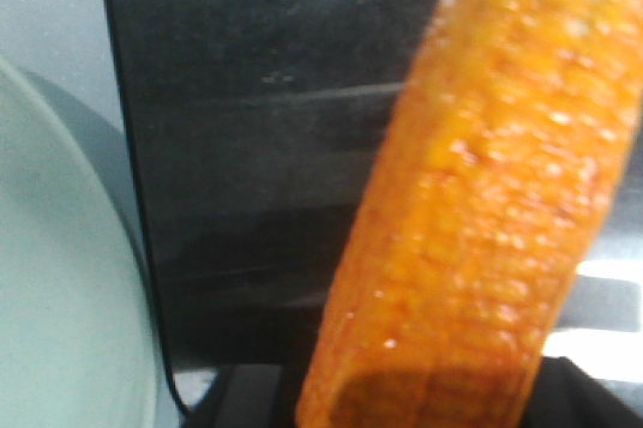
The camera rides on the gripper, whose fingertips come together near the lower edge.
- What is the remaining forward travel for the fingers to reach the plate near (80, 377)? A rough figure will do.
- Roughly 2 inches ahead of the tips.
- Would you say the plate is left or right of the gripper?
- Left, that's it.
